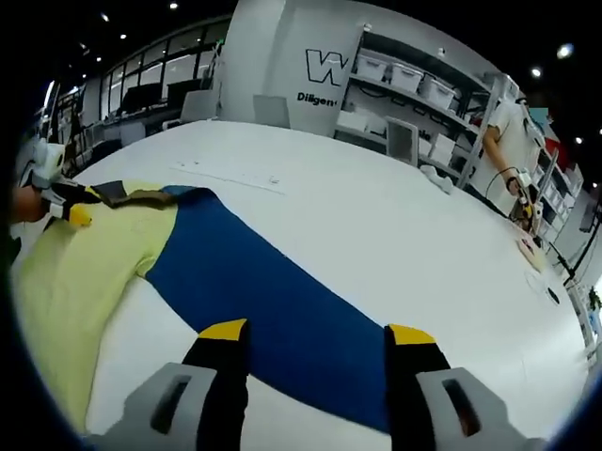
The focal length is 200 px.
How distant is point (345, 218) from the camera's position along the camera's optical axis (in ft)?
1.031

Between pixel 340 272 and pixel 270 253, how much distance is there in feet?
0.272

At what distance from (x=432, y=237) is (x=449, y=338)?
0.704 feet

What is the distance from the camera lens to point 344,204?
350 mm

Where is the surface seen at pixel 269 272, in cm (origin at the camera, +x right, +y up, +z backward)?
(-4.5, -3.8, -20.1)

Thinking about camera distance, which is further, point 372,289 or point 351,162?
point 351,162

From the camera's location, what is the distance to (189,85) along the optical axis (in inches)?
80.38

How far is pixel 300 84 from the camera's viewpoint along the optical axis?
1.907m

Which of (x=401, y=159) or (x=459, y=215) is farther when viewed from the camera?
(x=401, y=159)

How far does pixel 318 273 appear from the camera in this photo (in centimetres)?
21.5

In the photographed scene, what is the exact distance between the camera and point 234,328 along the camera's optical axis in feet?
0.301

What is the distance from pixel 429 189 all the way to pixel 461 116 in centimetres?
228.4

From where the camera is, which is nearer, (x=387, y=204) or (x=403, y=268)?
(x=403, y=268)

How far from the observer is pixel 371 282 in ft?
0.720

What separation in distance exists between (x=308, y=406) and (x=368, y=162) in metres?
0.671

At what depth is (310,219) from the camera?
291 millimetres

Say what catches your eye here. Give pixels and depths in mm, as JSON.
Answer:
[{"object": "blue template", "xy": [273, 301], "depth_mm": 176}]

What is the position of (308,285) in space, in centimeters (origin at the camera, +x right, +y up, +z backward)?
(-0.4, -5.1, -19.8)
